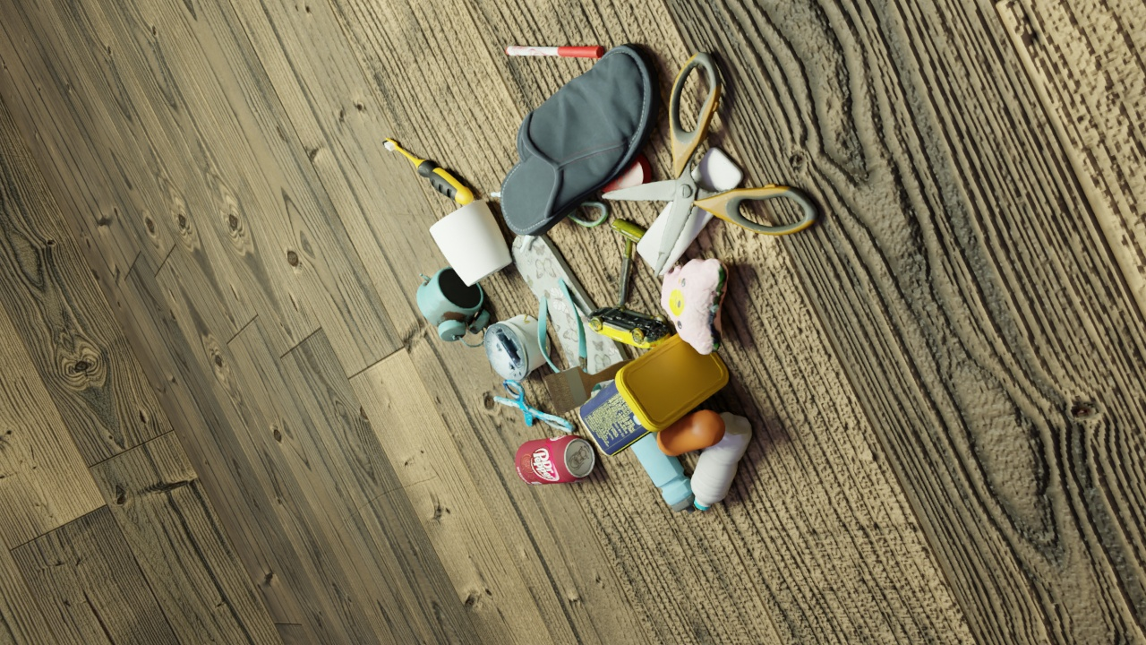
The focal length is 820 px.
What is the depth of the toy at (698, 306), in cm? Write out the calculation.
Edges: (699, 259), (700, 354)
True size parallel to the image plane ≈ 10.0 cm
Size in the image = √((700 − 699)² + (354 − 259)²) = 95 px
Depth = focal length × true size / size in the image = 820 × 10.0 / 95 = 86.3 cm
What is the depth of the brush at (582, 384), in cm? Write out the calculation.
Edges: (547, 388), (628, 361)
True size parallel to the image plane ≈ 9.8 cm
Size in the image = √((628 − 547)² + (388 − 361)²) = 85 px
Depth = focal length × true size / size in the image = 820 × 9.8 / 85 = 94.5 cm
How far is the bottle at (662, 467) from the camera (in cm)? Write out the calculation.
Edges: (644, 436), (690, 509)
True size parallel to the image plane ≈ 10.5 cm
Size in the image = √((690 − 644)² + (509 − 436)²) = 86 px
Depth = focal length × true size / size in the image = 820 × 10.5 / 86 = 100.1 cm
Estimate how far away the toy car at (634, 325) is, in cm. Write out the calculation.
Edges: (588, 313), (668, 337)
True size parallel to the image plane ≈ 9.6 cm
Size in the image = √((668 − 588)² + (337 − 313)²) = 84 px
Depth = focal length × true size / size in the image = 820 × 9.6 / 84 = 93.7 cm
